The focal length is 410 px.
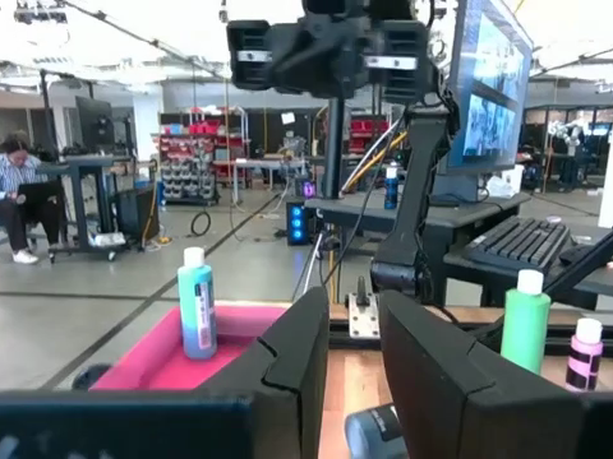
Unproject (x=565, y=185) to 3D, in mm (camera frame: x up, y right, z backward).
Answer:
(533, 3127, -4895)

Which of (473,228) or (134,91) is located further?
(134,91)

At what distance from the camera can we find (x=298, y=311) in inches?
3.54

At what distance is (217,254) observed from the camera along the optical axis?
3.98 meters

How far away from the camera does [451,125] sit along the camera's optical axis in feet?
2.25

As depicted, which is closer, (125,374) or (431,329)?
(431,329)

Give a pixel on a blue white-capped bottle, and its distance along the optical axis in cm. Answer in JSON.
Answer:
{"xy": [197, 302], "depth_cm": 59.3}

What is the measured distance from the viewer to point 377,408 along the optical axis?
432 millimetres

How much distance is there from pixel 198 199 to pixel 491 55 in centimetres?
512.9

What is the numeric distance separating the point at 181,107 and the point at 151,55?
694 mm

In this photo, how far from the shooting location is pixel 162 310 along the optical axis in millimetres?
2768

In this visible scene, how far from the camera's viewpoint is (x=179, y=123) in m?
5.44

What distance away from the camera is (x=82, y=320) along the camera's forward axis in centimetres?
262.2

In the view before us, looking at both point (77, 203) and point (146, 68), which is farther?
point (146, 68)

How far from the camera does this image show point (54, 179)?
3812 millimetres

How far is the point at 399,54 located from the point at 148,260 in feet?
12.49

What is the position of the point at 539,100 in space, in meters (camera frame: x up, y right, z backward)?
(1.561, 2.806, -4.890)

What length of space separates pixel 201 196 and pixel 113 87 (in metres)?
1.72
